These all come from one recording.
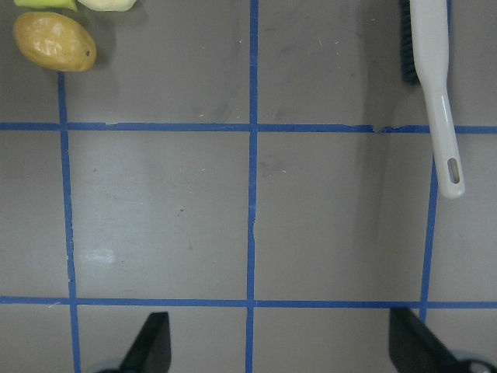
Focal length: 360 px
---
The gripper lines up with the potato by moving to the left.
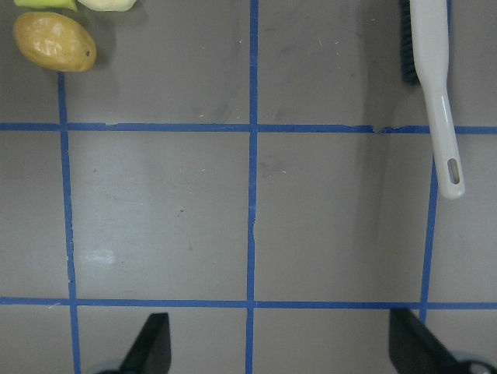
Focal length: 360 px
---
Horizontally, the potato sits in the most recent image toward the left.
